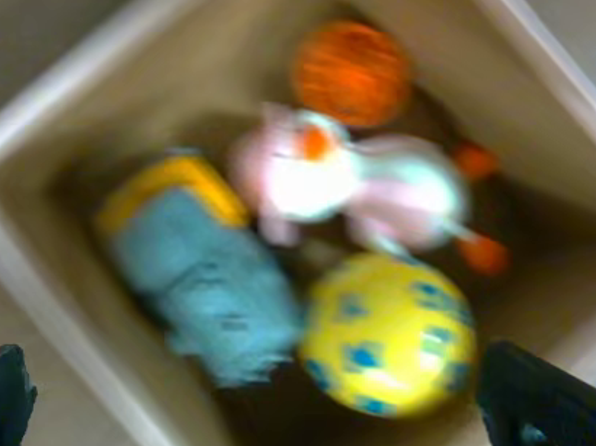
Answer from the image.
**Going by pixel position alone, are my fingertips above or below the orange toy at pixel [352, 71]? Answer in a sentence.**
The fingertips appear below the orange toy at pixel [352, 71] in the camera image.

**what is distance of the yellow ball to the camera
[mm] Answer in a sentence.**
From where the picture was taken, the yellow ball is about 172 mm away.

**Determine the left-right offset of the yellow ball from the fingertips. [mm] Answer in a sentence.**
In the left-right direction, the yellow ball is displaced from the claw by 48 mm right.

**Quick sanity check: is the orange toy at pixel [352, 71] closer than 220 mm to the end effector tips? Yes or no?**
yes

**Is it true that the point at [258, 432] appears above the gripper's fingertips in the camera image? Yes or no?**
No.

